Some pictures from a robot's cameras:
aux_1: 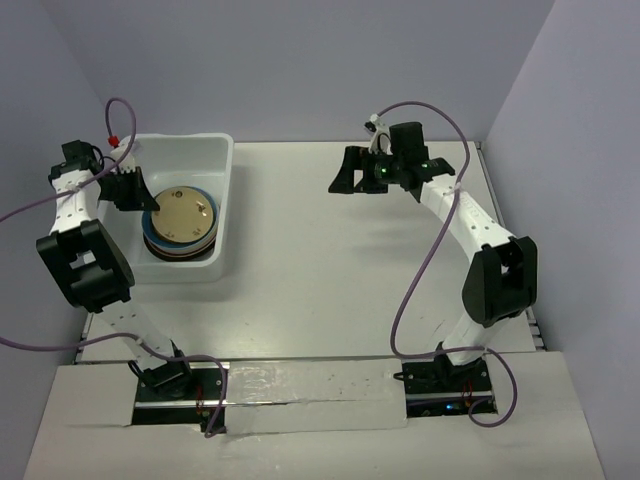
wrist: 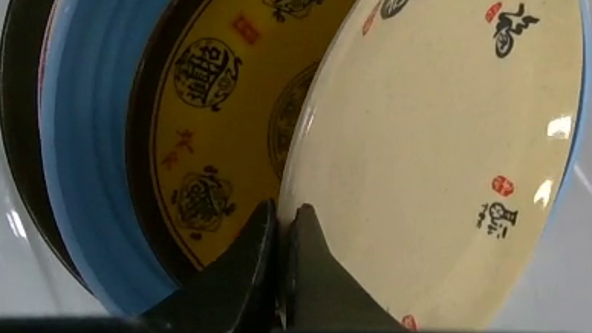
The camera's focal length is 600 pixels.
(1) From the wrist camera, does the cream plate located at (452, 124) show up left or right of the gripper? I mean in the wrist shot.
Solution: right
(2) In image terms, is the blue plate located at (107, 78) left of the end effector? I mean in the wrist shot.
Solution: yes
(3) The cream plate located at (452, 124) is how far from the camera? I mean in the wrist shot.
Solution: 0.200 metres
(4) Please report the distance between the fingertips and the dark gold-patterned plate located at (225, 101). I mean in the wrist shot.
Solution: 0.053 metres
